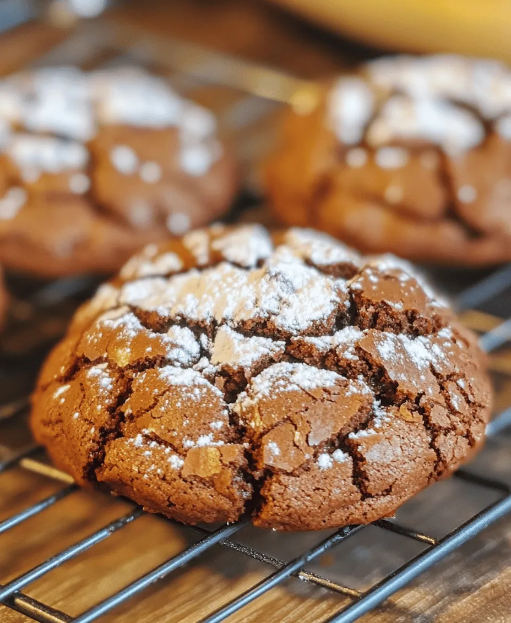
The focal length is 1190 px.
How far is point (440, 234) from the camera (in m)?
0.228
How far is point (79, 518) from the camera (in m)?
0.192
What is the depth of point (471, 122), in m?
0.233
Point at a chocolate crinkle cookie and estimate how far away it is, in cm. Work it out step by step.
Pixel: (261, 381)
Opposite edges: (41, 381), (486, 384)
Span in pixels = √((486 − 41)² + (384 − 381)²) = 445 px
Actual span ≈ 6.7 cm
Distance = focal length × actual span ÷ span in pixels = 1190 × 6.7 ÷ 445 = 17.9 cm
